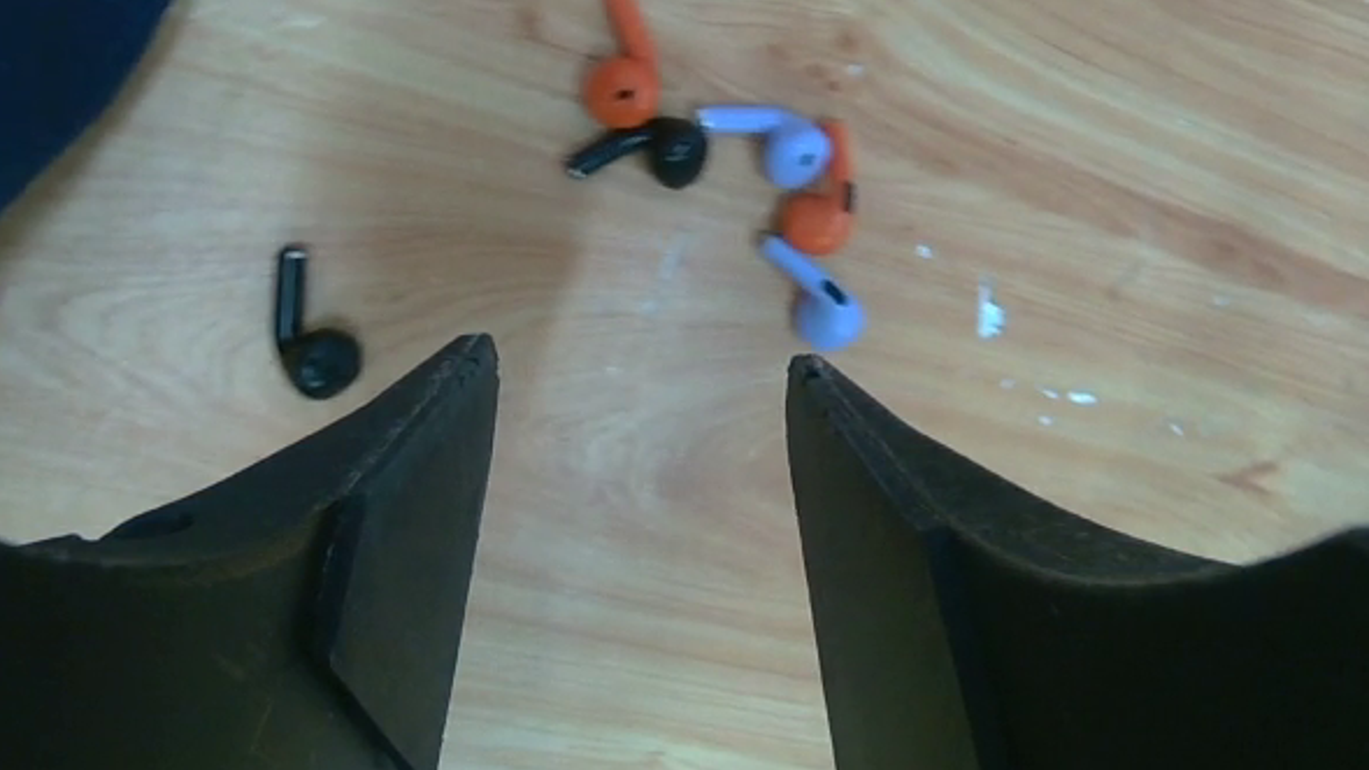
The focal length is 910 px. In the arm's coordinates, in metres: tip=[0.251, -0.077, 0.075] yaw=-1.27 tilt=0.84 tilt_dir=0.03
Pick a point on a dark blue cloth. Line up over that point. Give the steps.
Dark blue cloth: at (17, 10)
Where the gripper would land: (557, 313)
Error right in the picture ≈ -0.098 m
Error up in the picture ≈ 0.056 m
Picture right, in the arm's axes = (cos(yaw), sin(yaw)) = (cos(-1.27), sin(-1.27)) = (0.296, -0.955)
Picture up, in the arm's axes = (-sin(yaw), cos(yaw)) = (0.955, 0.296)
Move = error right * picture right + error up * picture up = -0.098 * (0.296, -0.955) + 0.056 * (0.955, 0.296) = (0.024, 0.110) m
Goal = tip + move = (0.251, -0.077) + (0.024, 0.110) = (0.275, 0.033) m
Distance to move = sqrt(0.024^2 + 0.110^2) = 0.113 m
Lined up to begin with (within 0.02 m)? 0.113 >= 0.02, so no
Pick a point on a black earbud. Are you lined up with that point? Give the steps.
Black earbud: at (675, 143)
Where the gripper would land: (557, 313)
Error right in the picture ≈ 0.024 m
Error up in the picture ≈ 0.040 m
Picture right, in the arm's axes = (cos(yaw), sin(yaw)) = (cos(-1.27), sin(-1.27)) = (0.296, -0.955)
Picture up, in the arm's axes = (-sin(yaw), cos(yaw)) = (0.955, 0.296)
Move = error right * picture right + error up * picture up = 0.024 * (0.296, -0.955) + 0.040 * (0.955, 0.296) = (0.045, -0.011) m
Goal = tip + move = (0.251, -0.077) + (0.045, -0.011) = (0.296, -0.088) m
Distance to move = sqrt(0.045^2 + (-0.011)^2) = 0.046 m
Lined up (within 0.02 m)? 0.046 >= 0.02, so no
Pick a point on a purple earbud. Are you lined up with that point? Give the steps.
Purple earbud: at (798, 145)
Where the gripper would land: (557, 313)
Error right in the picture ≈ 0.053 m
Error up in the picture ≈ 0.040 m
Picture right, in the arm's axes = (cos(yaw), sin(yaw)) = (cos(-1.27), sin(-1.27)) = (0.296, -0.955)
Picture up, in the arm's axes = (-sin(yaw), cos(yaw)) = (0.955, 0.296)
Move = error right * picture right + error up * picture up = 0.053 * (0.296, -0.955) + 0.040 * (0.955, 0.296) = (0.054, -0.039) m
Goal = tip + move = (0.251, -0.077) + (0.054, -0.039) = (0.305, -0.116) m
Distance to move = sqrt(0.054^2 + (-0.039)^2) = 0.067 m
Lined up (within 0.02 m)? 0.067 >= 0.02, so no
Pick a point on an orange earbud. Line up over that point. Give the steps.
Orange earbud: at (819, 215)
Where the gripper would land: (557, 313)
Error right in the picture ≈ 0.060 m
Error up in the picture ≈ 0.024 m
Picture right, in the arm's axes = (cos(yaw), sin(yaw)) = (cos(-1.27), sin(-1.27)) = (0.296, -0.955)
Picture up, in the arm's axes = (-sin(yaw), cos(yaw)) = (0.955, 0.296)
Move = error right * picture right + error up * picture up = 0.060 * (0.296, -0.955) + 0.024 * (0.955, 0.296) = (0.041, -0.050) m
Goal = tip + move = (0.251, -0.077) + (0.041, -0.050) = (0.292, -0.127) m
Distance to move = sqrt(0.041^2 + (-0.050)^2) = 0.065 m
Lined up to begin with (within 0.02 m)? 0.065 >= 0.02, so no
